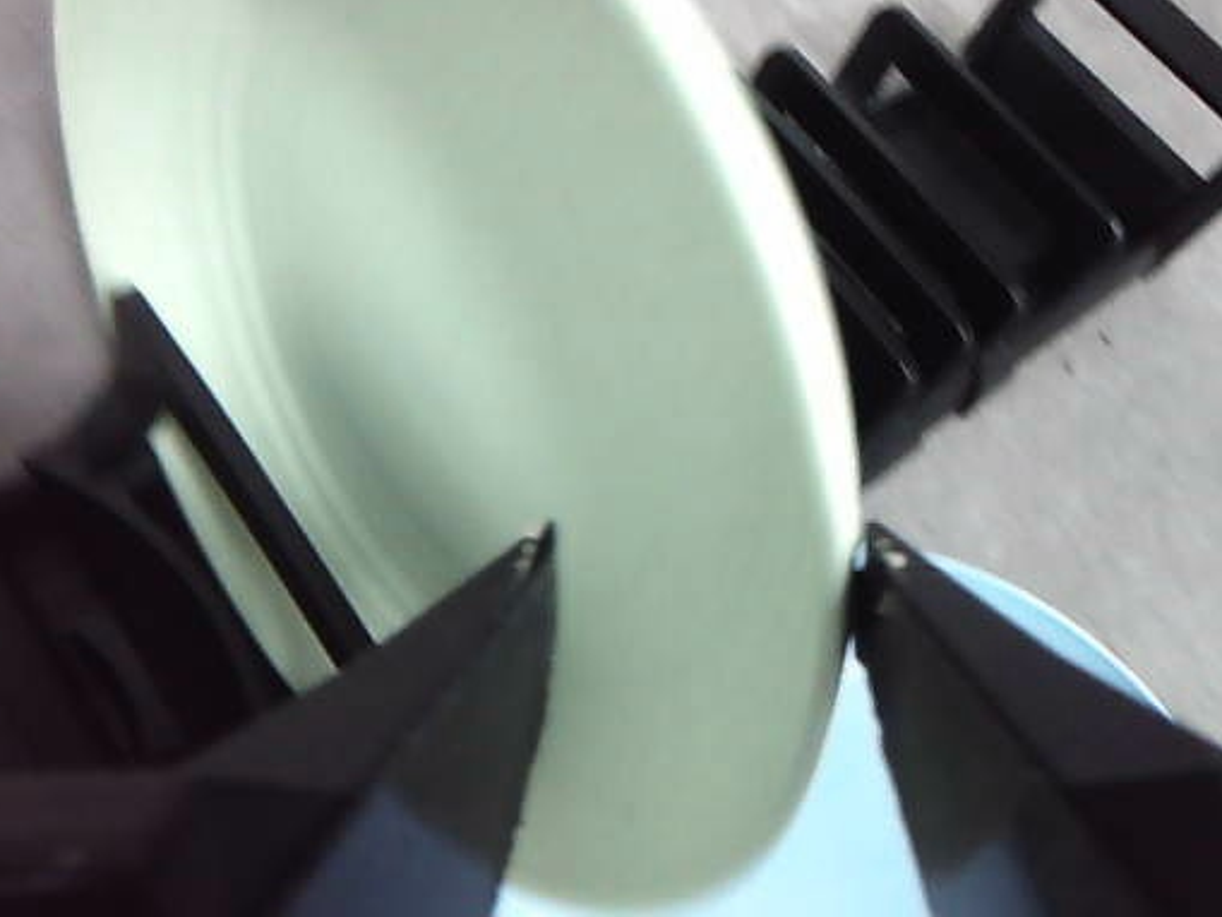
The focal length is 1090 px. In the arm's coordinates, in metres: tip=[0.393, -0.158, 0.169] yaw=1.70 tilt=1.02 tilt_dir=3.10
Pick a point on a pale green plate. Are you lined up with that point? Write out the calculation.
Pale green plate: pixel (416, 142)
Going straight down, the gripper lands at: (594, 746)
Error right in the picture ≈ -0.047 m
Error up in the picture ≈ 0.095 m
Picture right, in the arm's axes = (cos(yaw), sin(yaw)) = (cos(1.70), sin(1.70)) = (-0.129, 0.992)
Picture up, in the arm's axes = (-sin(yaw), cos(yaw)) = (-0.992, -0.129)
Move = error right * picture right + error up * picture up = -0.047 * (-0.129, 0.992) + 0.095 * (-0.992, -0.129) = (-0.088, -0.059) m
New position = tip + move = (0.393, -0.158) + (-0.088, -0.059) = (0.305, -0.217) m
Distance to move = sqrt((-0.088)^2 + (-0.059)^2) = 0.106 m
Lined up (within 0.02 m)? 0.106 >= 0.02, so no
